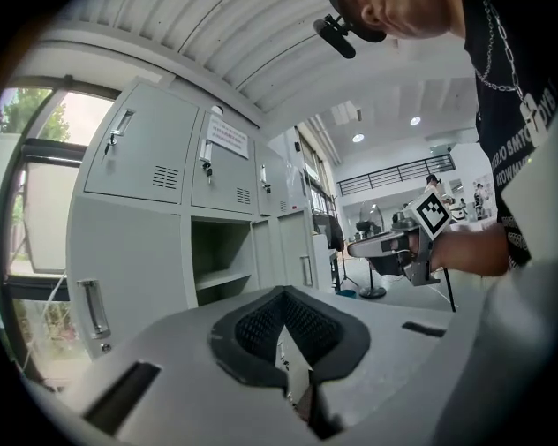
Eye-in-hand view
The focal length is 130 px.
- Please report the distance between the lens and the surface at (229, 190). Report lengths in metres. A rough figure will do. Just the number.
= 0.49
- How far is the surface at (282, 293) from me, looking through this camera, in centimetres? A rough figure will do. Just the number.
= 10
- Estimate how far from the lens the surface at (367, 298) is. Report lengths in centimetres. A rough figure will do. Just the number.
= 154
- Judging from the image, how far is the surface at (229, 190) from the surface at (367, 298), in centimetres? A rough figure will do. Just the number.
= 215
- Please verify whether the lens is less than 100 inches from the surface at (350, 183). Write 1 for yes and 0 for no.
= 0
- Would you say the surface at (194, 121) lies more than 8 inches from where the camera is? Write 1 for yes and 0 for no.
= 1
